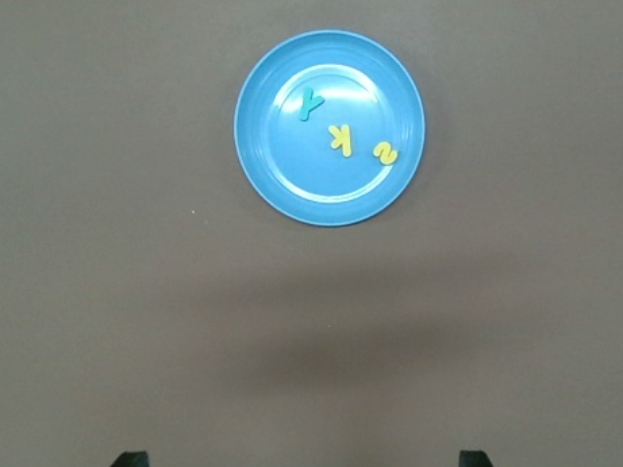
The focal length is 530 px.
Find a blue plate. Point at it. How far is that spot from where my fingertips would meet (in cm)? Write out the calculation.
Where the fingertips would meet: pixel (306, 462), depth ≈ 16.4 cm
Blue plate: pixel (265, 165), depth ≈ 56.3 cm
Forward = object depth − fingertip depth = 56.3 − 16.4 = 39.9 cm
Right of the fingertips ≈ -6.9 cm
Down from the fingertips ≈ -16.9 cm
Distance = √(forward² + right² + down²) = √(39.9² + (-6.9)² + (-16.9)²) = 43.9 cm
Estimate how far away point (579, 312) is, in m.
0.603
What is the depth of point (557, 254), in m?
0.589
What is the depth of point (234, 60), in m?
0.549
